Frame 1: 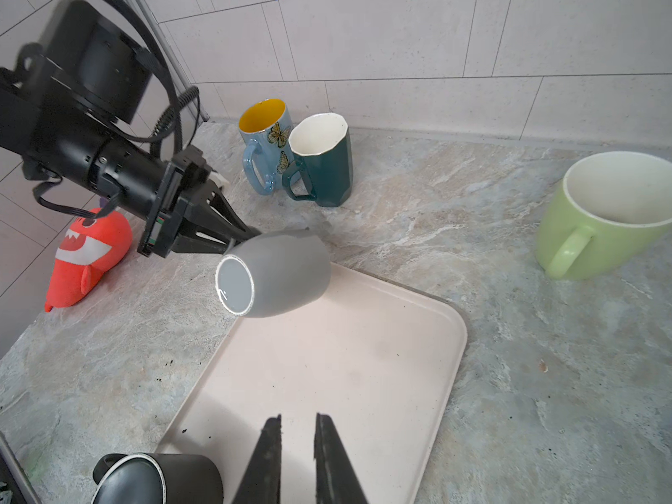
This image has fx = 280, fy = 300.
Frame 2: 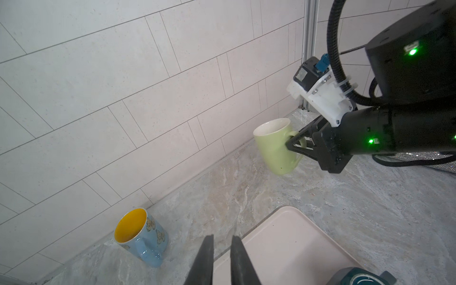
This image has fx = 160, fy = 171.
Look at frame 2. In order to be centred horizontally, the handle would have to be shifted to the right.
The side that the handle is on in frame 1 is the right.
